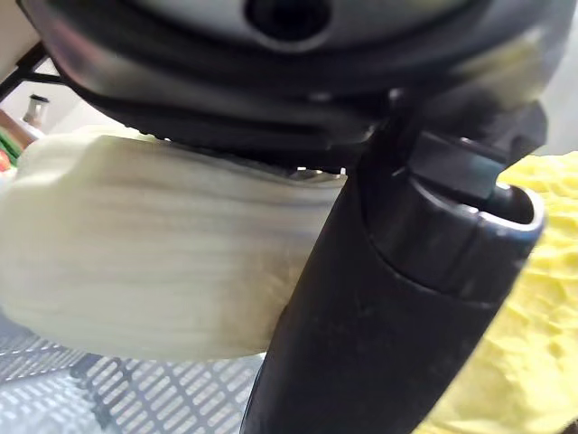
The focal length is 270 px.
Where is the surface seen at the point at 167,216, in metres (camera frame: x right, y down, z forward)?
(-0.041, -0.005, 0.085)

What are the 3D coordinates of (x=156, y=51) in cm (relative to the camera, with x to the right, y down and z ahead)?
(-2.7, -3.4, 5.1)

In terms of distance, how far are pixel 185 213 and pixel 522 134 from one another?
0.09 m

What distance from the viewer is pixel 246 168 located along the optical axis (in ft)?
0.28

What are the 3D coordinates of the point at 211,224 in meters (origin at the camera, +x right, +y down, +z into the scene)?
(-0.027, -0.002, 0.084)

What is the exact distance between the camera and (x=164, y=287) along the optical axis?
0.09 metres

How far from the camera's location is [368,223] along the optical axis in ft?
0.21

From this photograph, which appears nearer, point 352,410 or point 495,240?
point 495,240

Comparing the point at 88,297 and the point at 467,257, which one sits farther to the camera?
the point at 88,297

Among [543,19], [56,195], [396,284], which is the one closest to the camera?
[543,19]

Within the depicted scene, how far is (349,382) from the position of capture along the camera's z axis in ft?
0.24

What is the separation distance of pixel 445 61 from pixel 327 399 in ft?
0.28

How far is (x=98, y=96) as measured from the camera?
6.5 centimetres

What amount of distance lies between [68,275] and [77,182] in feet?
0.10

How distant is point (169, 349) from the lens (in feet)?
0.29

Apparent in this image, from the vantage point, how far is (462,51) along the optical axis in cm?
4.8

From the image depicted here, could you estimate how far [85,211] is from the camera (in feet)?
0.27

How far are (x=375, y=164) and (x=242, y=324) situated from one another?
0.06m

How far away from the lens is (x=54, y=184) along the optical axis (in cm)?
8.2

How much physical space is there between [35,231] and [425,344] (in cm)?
12.0

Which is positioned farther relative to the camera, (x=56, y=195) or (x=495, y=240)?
(x=56, y=195)

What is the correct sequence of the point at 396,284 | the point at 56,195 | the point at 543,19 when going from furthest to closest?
1. the point at 56,195
2. the point at 396,284
3. the point at 543,19

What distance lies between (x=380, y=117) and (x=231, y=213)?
50mm
